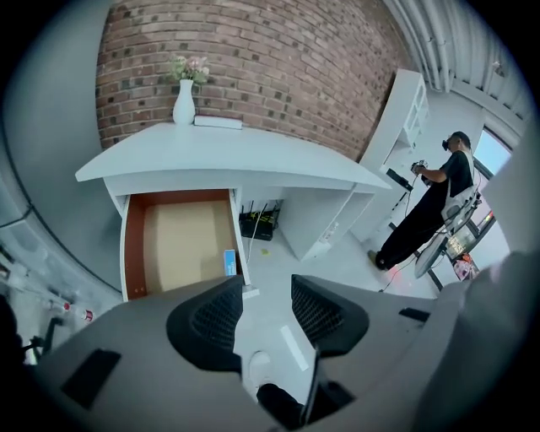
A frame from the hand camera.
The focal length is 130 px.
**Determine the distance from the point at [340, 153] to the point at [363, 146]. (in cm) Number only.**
43.6

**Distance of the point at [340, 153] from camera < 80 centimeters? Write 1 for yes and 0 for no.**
0

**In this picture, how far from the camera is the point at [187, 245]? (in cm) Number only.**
35.3

